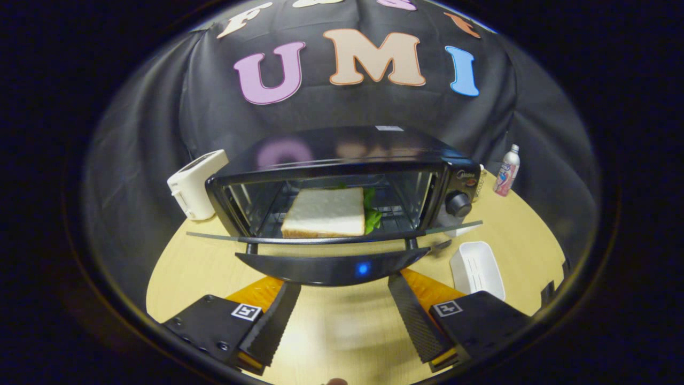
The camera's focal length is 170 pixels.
- Let me know the depth of the point at x=375, y=317. (in meters)
- 0.18 m
- If I drew a straight line from the round control knob located at x=458, y=204 to the curved dark handle located at x=331, y=267, how long would it be? (in meters)
- 0.16 m
- Which is the far one, the white ribbed plastic tray located at x=477, y=269 or the round control knob located at x=458, y=204?
- the white ribbed plastic tray
- Now find how far the sandwich located at x=327, y=214 is from the white ribbed plastic tray located at x=477, y=269. (in meters)
- 0.27 m
